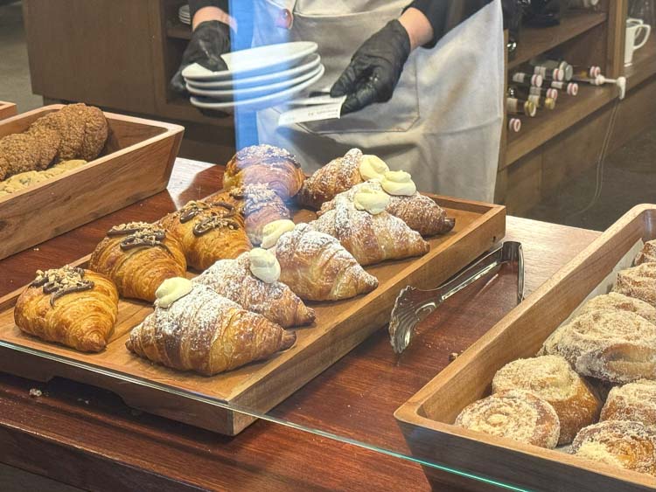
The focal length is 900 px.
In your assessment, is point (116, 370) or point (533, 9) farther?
point (533, 9)

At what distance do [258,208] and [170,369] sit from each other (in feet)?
0.92

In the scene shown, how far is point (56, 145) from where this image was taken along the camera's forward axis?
1.21 m

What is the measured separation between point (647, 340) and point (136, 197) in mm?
748

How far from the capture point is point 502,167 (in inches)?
38.7

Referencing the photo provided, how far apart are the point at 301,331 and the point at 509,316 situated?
180 mm

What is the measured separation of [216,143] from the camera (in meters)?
1.26

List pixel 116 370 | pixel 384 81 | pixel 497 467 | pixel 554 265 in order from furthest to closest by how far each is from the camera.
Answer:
pixel 384 81 > pixel 554 265 > pixel 116 370 > pixel 497 467

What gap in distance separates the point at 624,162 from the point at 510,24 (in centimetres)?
19

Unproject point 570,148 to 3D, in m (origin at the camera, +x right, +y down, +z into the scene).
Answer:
(0.23, -0.09, 0.85)

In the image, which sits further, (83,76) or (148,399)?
(83,76)

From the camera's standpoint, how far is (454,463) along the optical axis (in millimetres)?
552

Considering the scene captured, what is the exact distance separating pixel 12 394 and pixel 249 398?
0.79ft

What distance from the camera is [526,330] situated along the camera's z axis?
0.68 m

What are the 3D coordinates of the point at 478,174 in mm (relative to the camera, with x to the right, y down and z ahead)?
(181, -86, 1085)

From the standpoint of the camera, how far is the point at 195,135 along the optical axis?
4.13 feet

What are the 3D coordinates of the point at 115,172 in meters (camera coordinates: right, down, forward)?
(-0.27, -0.09, 1.16)

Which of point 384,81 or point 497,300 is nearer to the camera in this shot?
point 497,300

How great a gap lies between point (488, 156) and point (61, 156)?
0.57 m

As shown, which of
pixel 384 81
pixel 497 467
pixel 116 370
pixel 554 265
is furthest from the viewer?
pixel 384 81

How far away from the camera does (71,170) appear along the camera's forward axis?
43.9 inches

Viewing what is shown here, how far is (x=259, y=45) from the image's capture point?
940 millimetres

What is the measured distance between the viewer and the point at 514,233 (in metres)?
0.98
